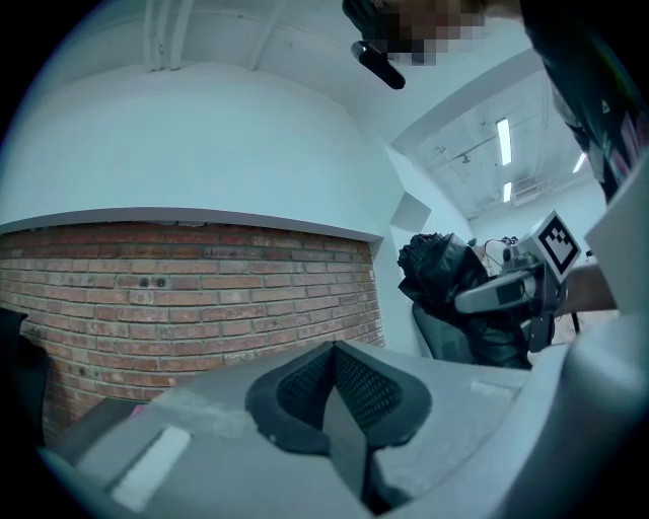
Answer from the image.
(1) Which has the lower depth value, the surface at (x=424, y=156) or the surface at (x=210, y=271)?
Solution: surface at (x=210, y=271)
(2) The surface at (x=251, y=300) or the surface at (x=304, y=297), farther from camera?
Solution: surface at (x=304, y=297)
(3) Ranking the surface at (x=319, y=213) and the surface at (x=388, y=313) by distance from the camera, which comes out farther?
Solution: surface at (x=388, y=313)
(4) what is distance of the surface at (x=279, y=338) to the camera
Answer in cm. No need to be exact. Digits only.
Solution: 56
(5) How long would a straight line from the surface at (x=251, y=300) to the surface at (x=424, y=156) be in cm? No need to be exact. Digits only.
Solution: 297
